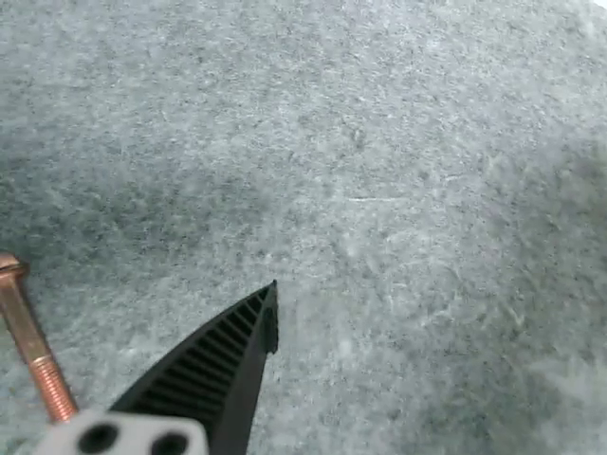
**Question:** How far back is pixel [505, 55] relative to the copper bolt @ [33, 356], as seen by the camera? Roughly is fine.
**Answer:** 13 centimetres

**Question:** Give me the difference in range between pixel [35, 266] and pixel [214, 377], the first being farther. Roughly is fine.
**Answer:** 9 centimetres

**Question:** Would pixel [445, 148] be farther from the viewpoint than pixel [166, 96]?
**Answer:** yep

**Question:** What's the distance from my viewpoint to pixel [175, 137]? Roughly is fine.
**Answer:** 22 centimetres

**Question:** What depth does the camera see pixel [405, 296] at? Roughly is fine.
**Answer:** 22 centimetres

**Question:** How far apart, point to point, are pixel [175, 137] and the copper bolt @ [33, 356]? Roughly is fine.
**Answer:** 12 centimetres

